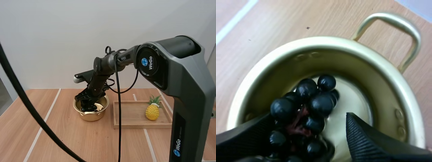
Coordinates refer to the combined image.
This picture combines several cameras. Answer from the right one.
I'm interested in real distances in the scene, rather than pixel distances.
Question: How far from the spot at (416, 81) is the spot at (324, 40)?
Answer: 14.5 cm.

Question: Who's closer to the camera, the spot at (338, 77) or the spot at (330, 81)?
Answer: The spot at (330, 81).

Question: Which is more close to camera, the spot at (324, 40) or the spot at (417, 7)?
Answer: The spot at (324, 40).

